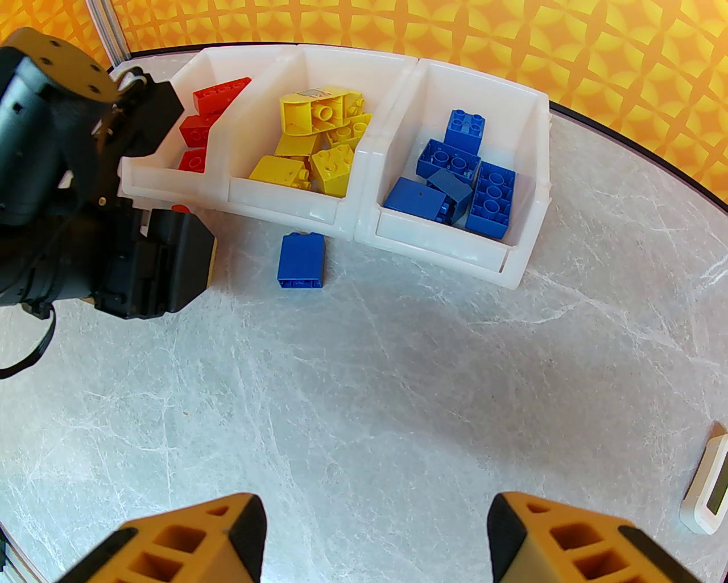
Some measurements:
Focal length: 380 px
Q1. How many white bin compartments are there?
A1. There are three white bin compartments.

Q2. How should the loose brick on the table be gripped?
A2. Gently, by its opposite flat sides.

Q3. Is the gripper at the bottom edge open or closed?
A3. It is open.

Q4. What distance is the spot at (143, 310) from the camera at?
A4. Looks like 0.189 m.

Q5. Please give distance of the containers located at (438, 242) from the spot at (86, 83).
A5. Straight line: 0.226 m.

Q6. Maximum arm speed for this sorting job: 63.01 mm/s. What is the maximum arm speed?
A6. The maximum arm speed is 63.01 mm/s.

